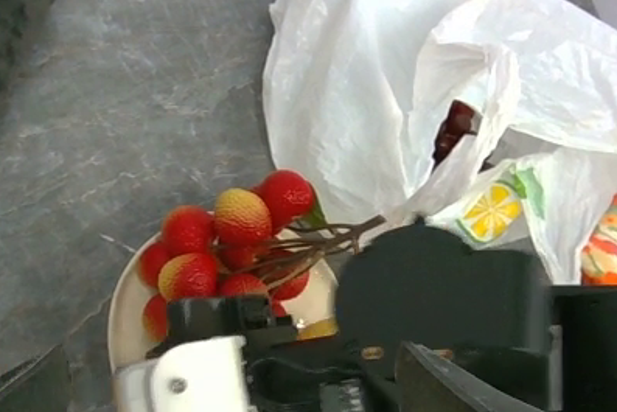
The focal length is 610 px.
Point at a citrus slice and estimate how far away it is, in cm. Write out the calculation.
Location: (496, 209)
Endpoints: (477, 200), (507, 227)
Size in the image = √((507 − 477)² + (227 − 200)²) = 40 px
True size ≈ 3.5 cm
Distance from the camera = focal length × true size ÷ size in the image = 610 × 3.5 ÷ 40 = 53.4 cm
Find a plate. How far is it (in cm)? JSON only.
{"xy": [129, 342], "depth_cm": 44.1}
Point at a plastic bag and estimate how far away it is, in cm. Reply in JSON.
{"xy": [395, 27], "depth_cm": 46.4}
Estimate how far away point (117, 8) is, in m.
0.524
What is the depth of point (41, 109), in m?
0.472
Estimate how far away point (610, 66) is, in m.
0.472
